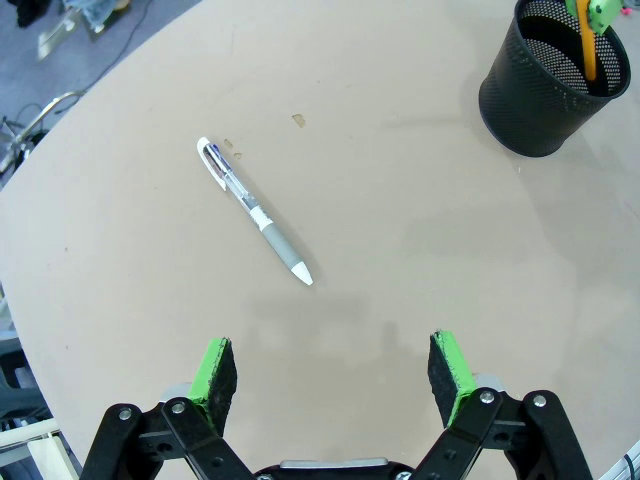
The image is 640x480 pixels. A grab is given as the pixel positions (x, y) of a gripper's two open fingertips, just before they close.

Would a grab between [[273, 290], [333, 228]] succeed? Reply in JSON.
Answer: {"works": false, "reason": "slips"}

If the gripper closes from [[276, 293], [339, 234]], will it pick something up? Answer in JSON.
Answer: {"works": false, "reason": "off_balance"}

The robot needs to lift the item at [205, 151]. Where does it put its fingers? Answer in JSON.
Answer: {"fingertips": [[235, 220], [269, 192]]}

